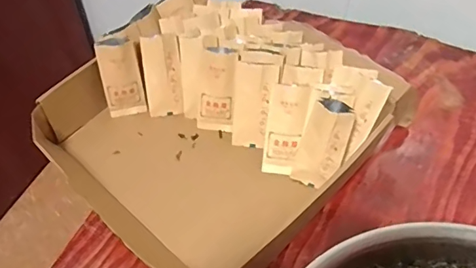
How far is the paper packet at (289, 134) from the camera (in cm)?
53.3
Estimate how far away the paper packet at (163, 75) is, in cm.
59.4
